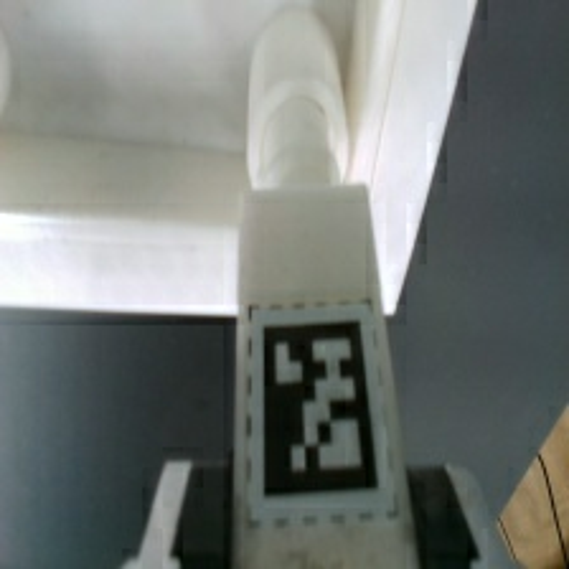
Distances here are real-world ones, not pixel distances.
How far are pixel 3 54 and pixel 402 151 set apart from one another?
137 mm

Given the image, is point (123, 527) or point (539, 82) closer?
point (539, 82)

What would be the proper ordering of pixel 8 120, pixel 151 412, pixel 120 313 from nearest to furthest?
pixel 8 120, pixel 120 313, pixel 151 412

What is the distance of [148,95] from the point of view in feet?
0.488

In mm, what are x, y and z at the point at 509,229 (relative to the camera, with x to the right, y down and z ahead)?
(105, -13, 192)

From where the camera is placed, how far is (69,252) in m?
0.142

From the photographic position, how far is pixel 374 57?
0.391 feet

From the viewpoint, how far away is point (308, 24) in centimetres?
13.5

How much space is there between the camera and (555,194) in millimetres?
185

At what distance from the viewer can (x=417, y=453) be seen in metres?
0.269

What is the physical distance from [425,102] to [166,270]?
9.5 cm

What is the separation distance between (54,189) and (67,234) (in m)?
0.011

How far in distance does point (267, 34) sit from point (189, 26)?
0.091ft

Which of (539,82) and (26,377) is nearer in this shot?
(539,82)

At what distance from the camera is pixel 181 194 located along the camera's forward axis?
0.484ft

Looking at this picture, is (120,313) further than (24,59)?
Yes

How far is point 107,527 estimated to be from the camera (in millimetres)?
282

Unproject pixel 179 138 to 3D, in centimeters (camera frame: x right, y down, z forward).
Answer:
(-4.3, -3.1, 15.7)

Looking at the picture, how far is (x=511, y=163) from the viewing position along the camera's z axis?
176 mm

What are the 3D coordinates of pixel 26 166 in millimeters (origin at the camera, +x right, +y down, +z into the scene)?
(-94, -23, 144)

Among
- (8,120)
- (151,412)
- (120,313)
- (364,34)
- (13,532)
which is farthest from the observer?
(13,532)

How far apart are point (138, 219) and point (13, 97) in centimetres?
5.4
